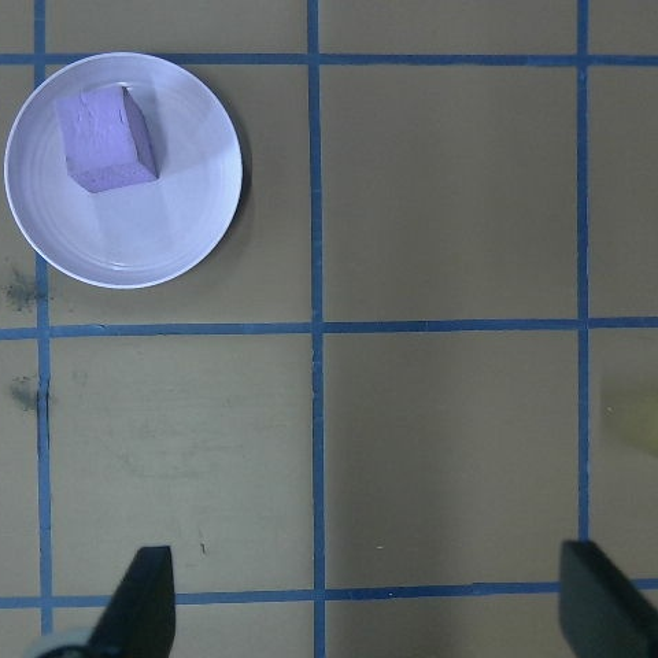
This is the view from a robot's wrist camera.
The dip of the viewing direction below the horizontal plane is 87°.
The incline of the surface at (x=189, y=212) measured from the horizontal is 5°.
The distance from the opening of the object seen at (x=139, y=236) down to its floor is 2.2 centimeters.
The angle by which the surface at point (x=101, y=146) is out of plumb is 89°.
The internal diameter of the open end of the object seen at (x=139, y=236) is 18.5 centimeters.
